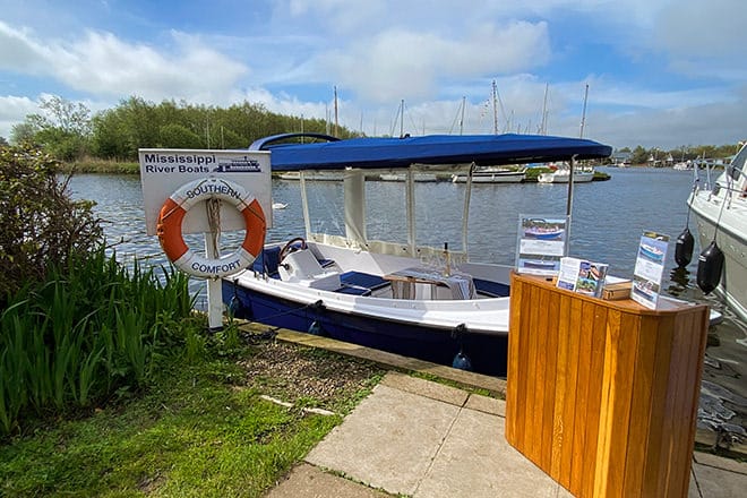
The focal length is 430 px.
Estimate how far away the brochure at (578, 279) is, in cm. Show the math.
Edge pixels: (558, 271), (605, 281)
Real size ≈ 22.6 cm
Apparent size = √((605 - 558)² + (281 - 271)²) = 48 px
Depth = focal length · real size / apparent size = 430 · 22.6 / 48 = 202.5 cm
